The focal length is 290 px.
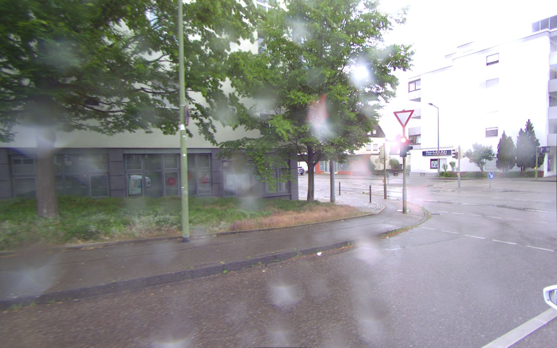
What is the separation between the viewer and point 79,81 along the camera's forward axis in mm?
5181

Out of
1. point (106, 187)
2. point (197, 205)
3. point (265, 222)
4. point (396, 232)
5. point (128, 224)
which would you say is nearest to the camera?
point (128, 224)

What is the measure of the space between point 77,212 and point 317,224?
19.7 feet

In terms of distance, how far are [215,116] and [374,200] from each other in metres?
10.6

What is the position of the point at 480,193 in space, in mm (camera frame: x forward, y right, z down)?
(18392, 12850, 1092)

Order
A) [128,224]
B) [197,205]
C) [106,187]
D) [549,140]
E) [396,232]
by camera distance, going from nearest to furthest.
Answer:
1. [128,224]
2. [396,232]
3. [197,205]
4. [106,187]
5. [549,140]

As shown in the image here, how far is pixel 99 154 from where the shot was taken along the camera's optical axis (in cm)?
1038

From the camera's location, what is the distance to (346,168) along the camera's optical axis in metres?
51.4

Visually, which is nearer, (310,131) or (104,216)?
(104,216)

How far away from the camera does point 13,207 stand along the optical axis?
6.81 meters

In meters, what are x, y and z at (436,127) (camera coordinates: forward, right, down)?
(42.09, 22.98, -6.87)

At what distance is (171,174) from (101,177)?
8.02 feet

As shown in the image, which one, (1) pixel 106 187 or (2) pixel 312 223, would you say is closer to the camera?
(2) pixel 312 223

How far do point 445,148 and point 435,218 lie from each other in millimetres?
32912

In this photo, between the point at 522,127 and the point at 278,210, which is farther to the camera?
the point at 522,127

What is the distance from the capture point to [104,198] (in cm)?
928

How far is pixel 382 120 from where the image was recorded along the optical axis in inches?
480

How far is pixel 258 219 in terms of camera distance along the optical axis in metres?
7.43

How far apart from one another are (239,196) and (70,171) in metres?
6.02

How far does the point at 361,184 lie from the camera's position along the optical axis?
29246 millimetres

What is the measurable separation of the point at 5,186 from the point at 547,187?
96.8ft

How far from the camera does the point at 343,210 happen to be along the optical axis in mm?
10185

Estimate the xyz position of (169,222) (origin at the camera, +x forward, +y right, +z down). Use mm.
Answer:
(6561, -2553, 1030)
